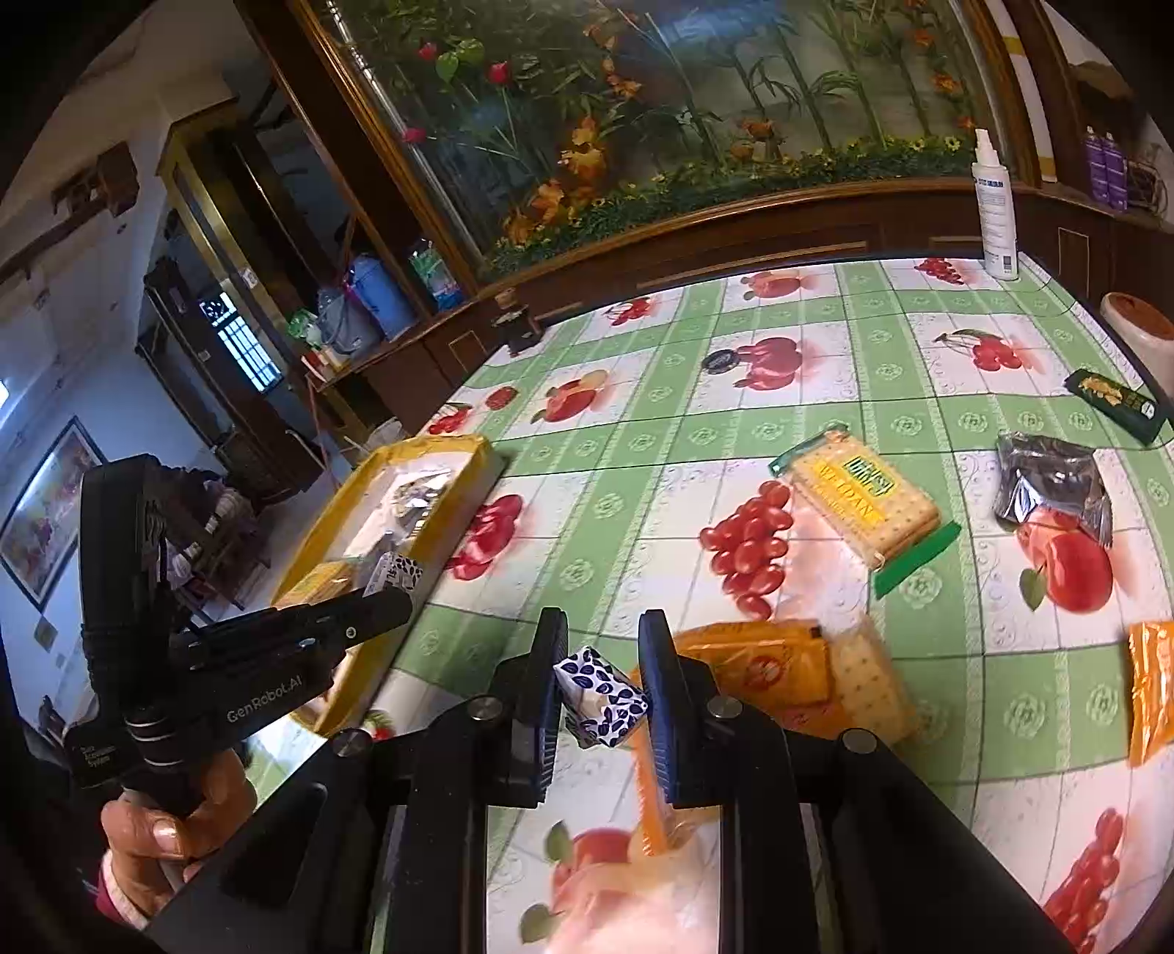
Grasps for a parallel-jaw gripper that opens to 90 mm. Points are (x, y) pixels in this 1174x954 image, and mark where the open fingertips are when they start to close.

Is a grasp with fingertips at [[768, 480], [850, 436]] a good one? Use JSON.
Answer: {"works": false, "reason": "slips"}

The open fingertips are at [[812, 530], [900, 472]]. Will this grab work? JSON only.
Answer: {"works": true}

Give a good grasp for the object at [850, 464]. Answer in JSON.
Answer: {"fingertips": [[810, 550], [946, 495]]}

